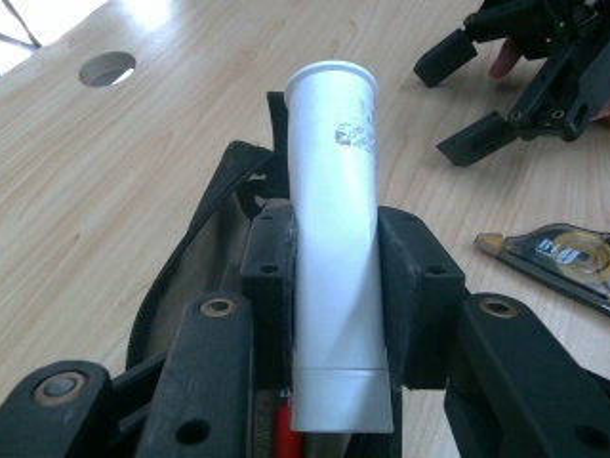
From where this photo was taken, how far away is the white tube at x=334, y=237? -> 9.5 cm
From the camera's viewpoint, is the correction tape dispenser at x=603, y=268 closer in than the wooden table at x=14, y=220? Yes or no? -> Yes
The surface at x=185, y=107 — depth? -> 31.7 cm
Work out how far the surface at x=492, y=430 is from the camera's viewpoint. -> 6.7 cm
